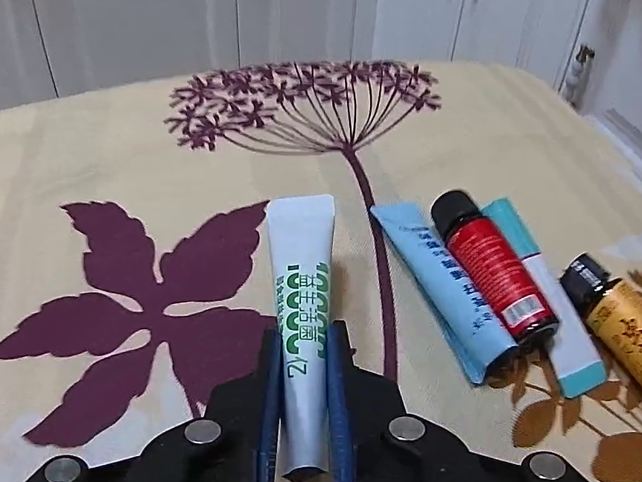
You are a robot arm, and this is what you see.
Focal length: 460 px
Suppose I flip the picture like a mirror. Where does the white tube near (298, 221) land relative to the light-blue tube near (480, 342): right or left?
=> right
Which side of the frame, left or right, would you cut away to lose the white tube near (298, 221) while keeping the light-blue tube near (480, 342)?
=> left
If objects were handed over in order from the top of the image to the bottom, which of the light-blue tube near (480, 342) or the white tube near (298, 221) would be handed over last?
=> the light-blue tube
